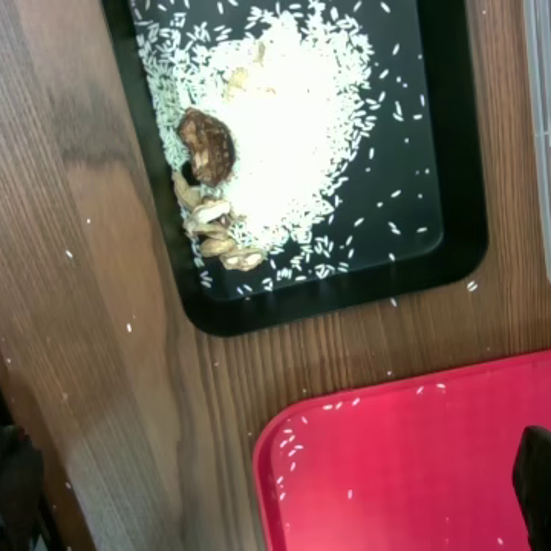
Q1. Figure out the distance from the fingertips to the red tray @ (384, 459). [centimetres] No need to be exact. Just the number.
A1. 31

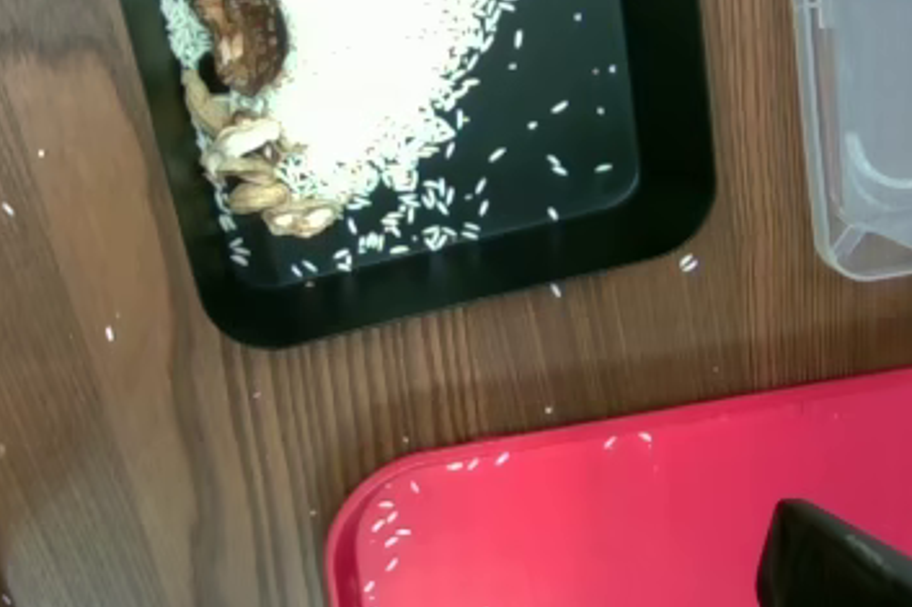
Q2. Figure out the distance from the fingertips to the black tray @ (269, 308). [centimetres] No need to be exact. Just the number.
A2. 23

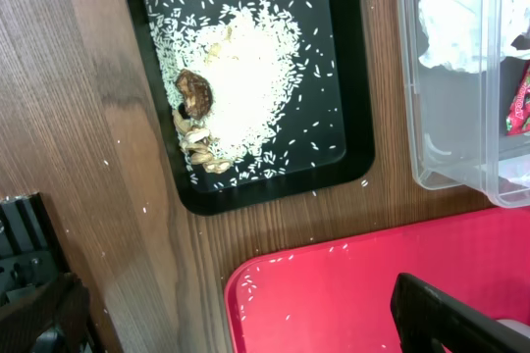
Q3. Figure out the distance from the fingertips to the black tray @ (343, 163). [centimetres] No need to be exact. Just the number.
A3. 27

